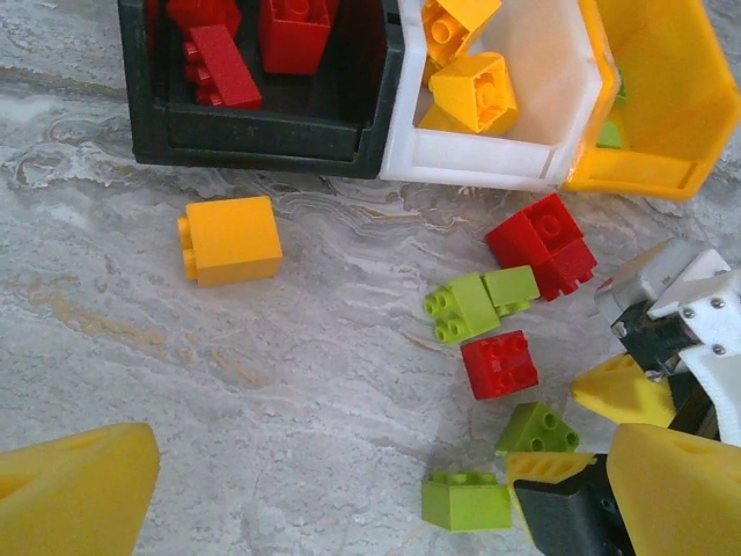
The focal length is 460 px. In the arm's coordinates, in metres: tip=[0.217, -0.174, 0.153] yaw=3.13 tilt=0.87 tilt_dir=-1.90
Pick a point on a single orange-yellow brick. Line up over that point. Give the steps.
Single orange-yellow brick: at (233, 240)
Going straight down, the gripper lands at: (282, 450)
Error right in the image ~ -0.034 m
Error up in the image ~ 0.090 m
Image right, in the arm's axes = (cos(yaw), sin(yaw)) = (cos(3.13), sin(3.13)) = (-1.000, 0.012)
Image up, in the arm's axes = (-sin(yaw), cos(yaw)) = (-0.012, -1.000)
Move = error right * image right + error up * image up = -0.034 * (-1.000, 0.012) + 0.090 * (-0.012, -1.000) = (0.033, -0.090) m
Target = tip + move = (0.217, -0.174) + (0.033, -0.090) = (0.250, -0.264) m
Length of the move = sqrt(0.033**2 + (-0.090)**2) = 0.096 m
Lined up before the move (within 0.02 m)? 0.096 >= 0.02, so no
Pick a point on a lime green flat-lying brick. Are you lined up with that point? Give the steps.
Lime green flat-lying brick: at (466, 504)
Going straight down, the gripper lands at: (282, 450)
Error right in the image ~ 0.079 m
Error up in the image ~ -0.024 m
Image right, in the arm's axes = (cos(yaw), sin(yaw)) = (cos(3.13), sin(3.13)) = (-1.000, 0.012)
Image up, in the arm's axes = (-sin(yaw), cos(yaw)) = (-0.012, -1.000)
Move = error right * image right + error up * image up = 0.079 * (-1.000, 0.012) + (-0.024) * (-0.012, -1.000) = (-0.079, 0.025) m
Target = tip + move = (0.217, -0.174) + (-0.079, 0.025) = (0.138, -0.149) m
Length of the move = sqrt((-0.079)**2 + 0.025**2) = 0.083 m
Lined up (within 0.02 m)? 0.083 >= 0.02, so no
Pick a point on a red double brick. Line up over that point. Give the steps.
Red double brick: at (544, 243)
Going straight down, the gripper lands at: (282, 450)
Error right in the image ~ 0.139 m
Error up in the image ~ 0.113 m
Image right, in the arm's axes = (cos(yaw), sin(yaw)) = (cos(3.13), sin(3.13)) = (-1.000, 0.012)
Image up, in the arm's axes = (-sin(yaw), cos(yaw)) = (-0.012, -1.000)
Move = error right * image right + error up * image up = 0.139 * (-1.000, 0.012) + 0.113 * (-0.012, -1.000) = (-0.140, -0.111) m
Target = tip + move = (0.217, -0.174) + (-0.140, -0.111) = (0.077, -0.285) m
Length of the move = sqrt((-0.140)**2 + (-0.111)**2) = 0.179 m
Lined up before the move (within 0.02 m)? 0.179 >= 0.02, so no
